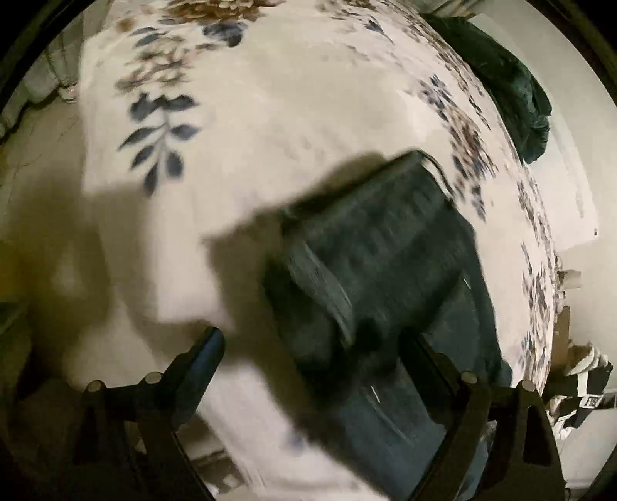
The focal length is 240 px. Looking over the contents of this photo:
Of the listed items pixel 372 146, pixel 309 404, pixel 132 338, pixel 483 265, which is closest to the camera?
pixel 132 338

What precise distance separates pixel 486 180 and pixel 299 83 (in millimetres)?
252

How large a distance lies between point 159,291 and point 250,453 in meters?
0.11

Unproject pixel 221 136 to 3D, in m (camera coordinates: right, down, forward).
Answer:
(-0.054, -0.076, 0.121)

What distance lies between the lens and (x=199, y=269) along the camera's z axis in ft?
0.36

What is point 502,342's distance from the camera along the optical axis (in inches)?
8.15

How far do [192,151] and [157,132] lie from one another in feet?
0.10

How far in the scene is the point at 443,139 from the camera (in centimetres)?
19.2

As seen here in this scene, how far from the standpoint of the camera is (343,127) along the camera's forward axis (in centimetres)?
15.2

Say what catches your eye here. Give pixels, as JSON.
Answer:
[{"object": "dark green cloth", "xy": [509, 89]}]

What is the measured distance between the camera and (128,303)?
0.10m

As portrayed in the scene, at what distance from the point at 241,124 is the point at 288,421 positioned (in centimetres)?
18.6

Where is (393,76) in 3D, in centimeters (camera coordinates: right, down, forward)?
(8.7, -19.5, 18.0)

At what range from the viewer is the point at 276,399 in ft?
0.39

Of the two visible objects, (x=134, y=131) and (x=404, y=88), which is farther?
(x=404, y=88)

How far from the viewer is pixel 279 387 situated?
120mm

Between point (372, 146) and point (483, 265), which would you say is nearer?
point (372, 146)

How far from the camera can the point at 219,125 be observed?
0.12m
